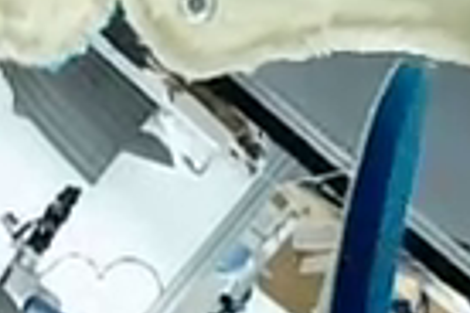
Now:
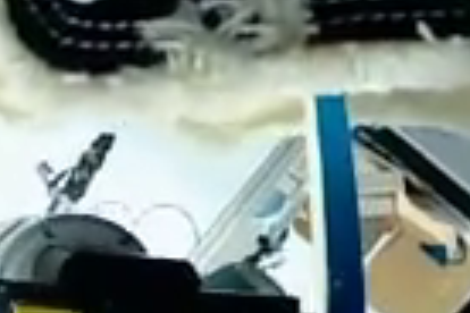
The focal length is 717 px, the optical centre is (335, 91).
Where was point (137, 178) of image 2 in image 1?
[103, 228]
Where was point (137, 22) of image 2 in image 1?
out of view
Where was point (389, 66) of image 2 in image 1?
out of view
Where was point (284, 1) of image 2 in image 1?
out of view
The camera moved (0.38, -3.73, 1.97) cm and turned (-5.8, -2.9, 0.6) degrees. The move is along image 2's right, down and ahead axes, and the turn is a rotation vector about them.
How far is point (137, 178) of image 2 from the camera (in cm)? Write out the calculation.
Match in image 1: (103, 228)
Lens distortion: too large to triangulate
Estimated depth ~ 255.0 cm
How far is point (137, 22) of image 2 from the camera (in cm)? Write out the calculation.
Match in image 1: out of view, so can't triangulate
Estimated depth ~ 9.0 cm
